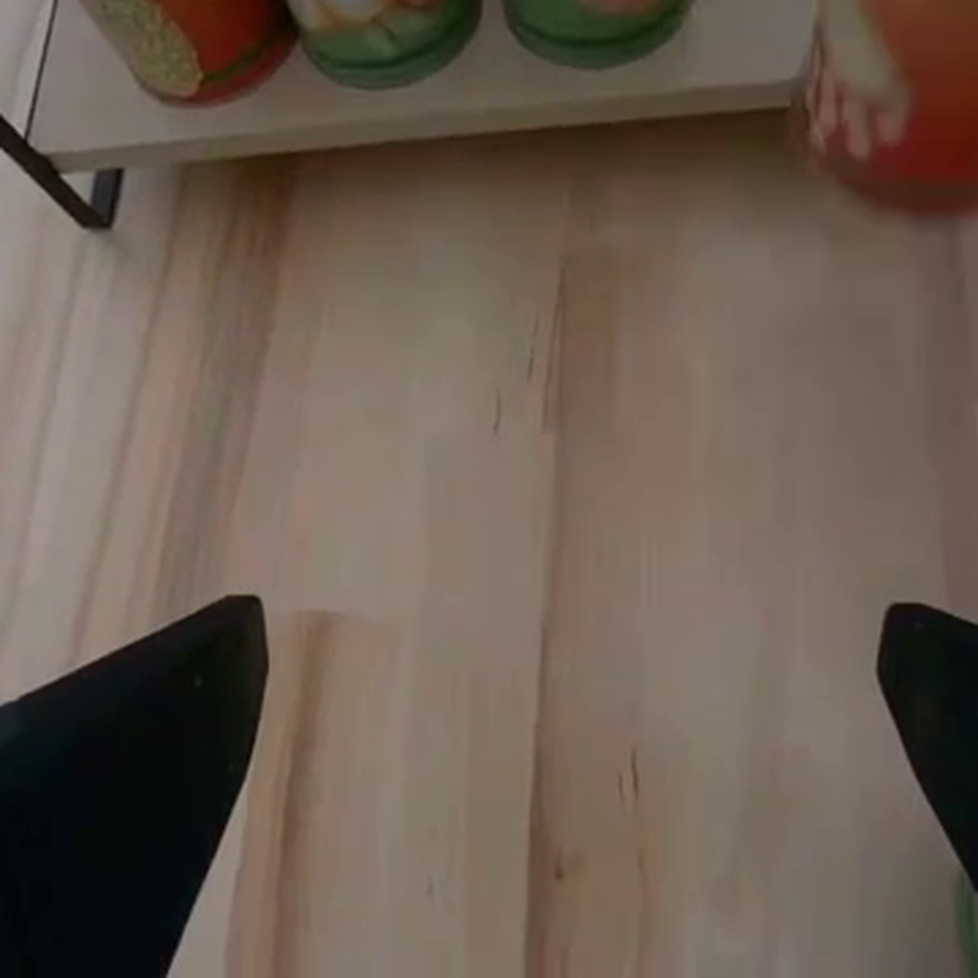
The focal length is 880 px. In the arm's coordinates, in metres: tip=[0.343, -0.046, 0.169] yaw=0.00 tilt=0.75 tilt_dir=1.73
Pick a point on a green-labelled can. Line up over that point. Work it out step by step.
Green-labelled can: at (378, 42)
Going straight down, the gripper lands at: (632, 774)
Error right in the picture ≈ -0.071 m
Error up in the picture ≈ 0.232 m
Picture right, in the arm's axes = (cos(yaw), sin(yaw)) = (cos(0.00), sin(0.00)) = (1.000, 0.000)
Picture up, in the arm's axes = (-sin(yaw), cos(yaw)) = (0.000, 1.000)
Move = error right * picture right + error up * picture up = -0.071 * (1.000, 0.000) + 0.232 * (0.000, 1.000) = (-0.071, 0.232) m
Target = tip + move = (0.343, -0.046) + (-0.071, 0.232) = (0.272, 0.186) m
Length of the move = sqrt((-0.071)^2 + 0.232^2) = 0.243 m
Lined up before moving (within 0.02 m)? 0.243 >= 0.02, so no
